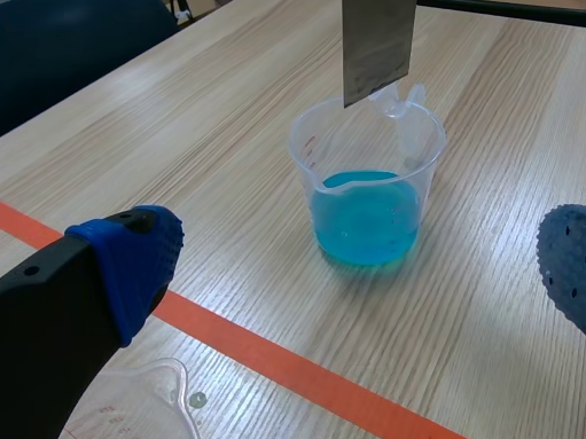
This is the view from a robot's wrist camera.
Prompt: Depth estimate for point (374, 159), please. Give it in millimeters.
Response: Approx. 336 millimeters

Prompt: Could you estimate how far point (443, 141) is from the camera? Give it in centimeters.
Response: Approx. 25.4 centimeters

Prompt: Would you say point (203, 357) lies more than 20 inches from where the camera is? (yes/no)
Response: No

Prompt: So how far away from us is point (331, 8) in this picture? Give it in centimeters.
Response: Approx. 63.8 centimeters

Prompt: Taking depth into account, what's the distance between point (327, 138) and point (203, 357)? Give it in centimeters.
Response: Approx. 16.3 centimeters

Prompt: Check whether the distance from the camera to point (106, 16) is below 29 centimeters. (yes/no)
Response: No

